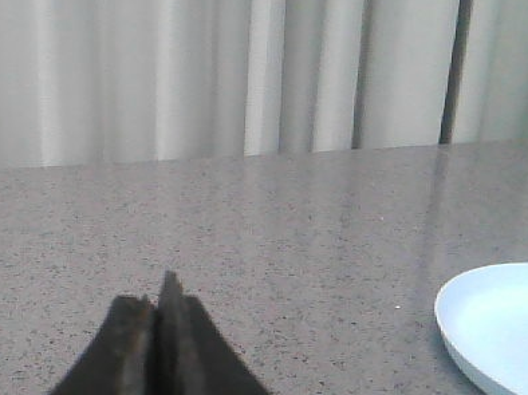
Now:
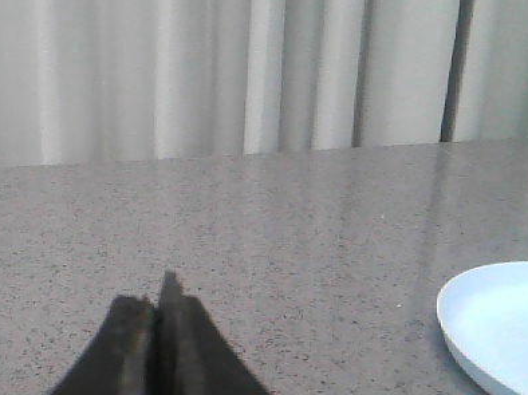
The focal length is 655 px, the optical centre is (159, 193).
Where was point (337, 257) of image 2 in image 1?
[336, 259]
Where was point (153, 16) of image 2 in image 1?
[153, 18]
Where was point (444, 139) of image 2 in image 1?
[443, 141]
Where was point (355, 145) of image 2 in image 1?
[355, 146]
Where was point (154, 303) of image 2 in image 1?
[154, 304]
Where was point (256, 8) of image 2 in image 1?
[256, 10]
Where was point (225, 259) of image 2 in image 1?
[225, 260]
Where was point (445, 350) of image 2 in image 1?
[443, 351]
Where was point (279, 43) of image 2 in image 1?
[279, 45]
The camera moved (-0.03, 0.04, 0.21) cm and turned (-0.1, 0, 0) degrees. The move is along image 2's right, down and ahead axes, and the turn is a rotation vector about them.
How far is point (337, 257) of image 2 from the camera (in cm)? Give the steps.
Same point in image 1: (336, 259)
Lens distortion: small
With the camera's turn undone = (336, 259) rotated by (0.1, 0, 0) degrees = (336, 258)
Disparity in x = 336 - 337 = -1 px, too small to triangulate
Depth ≈ 53.3 cm
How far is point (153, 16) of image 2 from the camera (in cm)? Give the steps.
Same point in image 1: (153, 18)
Lens distortion: small
With the camera's turn undone = (153, 18) rotated by (0.1, 0, 0) degrees = (153, 17)
Disparity in y = 17 - 16 = 1 px, too small to triangulate
Depth ≈ 71.9 cm
